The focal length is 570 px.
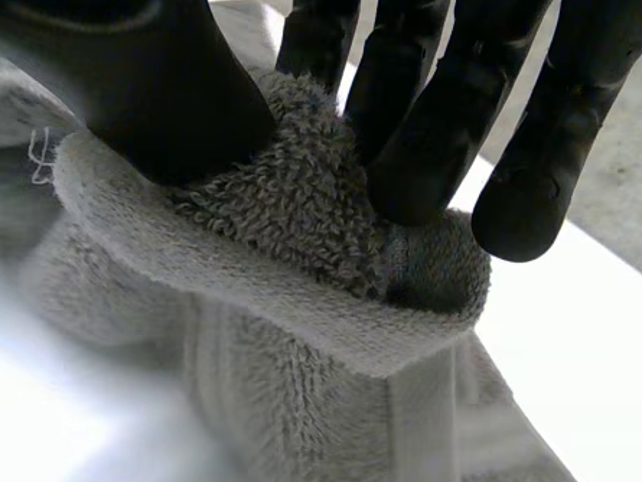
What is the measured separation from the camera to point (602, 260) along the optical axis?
1.990 feet

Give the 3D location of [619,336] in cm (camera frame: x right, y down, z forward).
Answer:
(25.6, 8.2, 47.6)

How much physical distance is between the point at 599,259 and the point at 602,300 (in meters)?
0.097

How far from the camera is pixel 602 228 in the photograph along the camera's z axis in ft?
2.090

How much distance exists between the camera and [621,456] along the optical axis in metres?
0.338

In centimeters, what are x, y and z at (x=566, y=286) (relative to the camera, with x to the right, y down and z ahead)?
(22.7, 4.2, 51.9)

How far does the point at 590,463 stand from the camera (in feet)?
1.063

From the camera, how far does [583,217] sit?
64.6cm

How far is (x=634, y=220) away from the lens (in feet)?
2.025

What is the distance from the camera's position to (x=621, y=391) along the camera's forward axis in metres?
0.402

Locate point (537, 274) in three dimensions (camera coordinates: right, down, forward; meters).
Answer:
(0.197, 0.031, 0.512)

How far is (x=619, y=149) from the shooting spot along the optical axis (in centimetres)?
60.9

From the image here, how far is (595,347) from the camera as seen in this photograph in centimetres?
44.5
